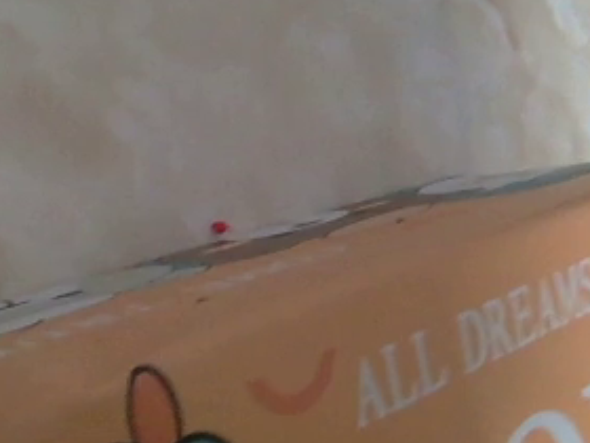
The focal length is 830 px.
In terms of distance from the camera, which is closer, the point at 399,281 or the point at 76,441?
the point at 76,441

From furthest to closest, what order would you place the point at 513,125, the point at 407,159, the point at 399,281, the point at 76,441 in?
the point at 513,125
the point at 407,159
the point at 399,281
the point at 76,441

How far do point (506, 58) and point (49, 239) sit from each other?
0.481 feet

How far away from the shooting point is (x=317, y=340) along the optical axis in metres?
0.088

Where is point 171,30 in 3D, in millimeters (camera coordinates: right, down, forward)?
(-25, -38, 165)

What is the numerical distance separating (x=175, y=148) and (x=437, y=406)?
0.084 metres

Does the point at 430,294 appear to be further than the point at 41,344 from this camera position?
Yes

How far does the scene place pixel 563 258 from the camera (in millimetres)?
119

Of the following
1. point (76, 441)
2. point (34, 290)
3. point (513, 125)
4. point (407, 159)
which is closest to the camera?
point (76, 441)

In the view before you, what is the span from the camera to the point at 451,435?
0.332 ft

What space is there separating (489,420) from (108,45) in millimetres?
96

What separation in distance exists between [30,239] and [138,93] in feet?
0.118

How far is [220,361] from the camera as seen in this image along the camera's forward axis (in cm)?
8.0

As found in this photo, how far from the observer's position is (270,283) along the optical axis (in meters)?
0.092

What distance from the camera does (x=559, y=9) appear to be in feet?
0.843

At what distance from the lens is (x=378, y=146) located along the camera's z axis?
202 mm

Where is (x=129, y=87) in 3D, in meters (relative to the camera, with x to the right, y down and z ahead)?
(-0.032, -0.026, 0.157)

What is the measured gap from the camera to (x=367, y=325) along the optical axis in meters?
0.093

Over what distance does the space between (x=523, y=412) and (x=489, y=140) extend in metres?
0.131

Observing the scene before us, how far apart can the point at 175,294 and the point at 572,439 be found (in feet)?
0.201

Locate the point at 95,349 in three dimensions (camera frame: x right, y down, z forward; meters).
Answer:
(-0.019, 0.012, 0.077)

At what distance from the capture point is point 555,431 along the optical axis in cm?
11.5

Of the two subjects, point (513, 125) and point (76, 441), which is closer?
point (76, 441)
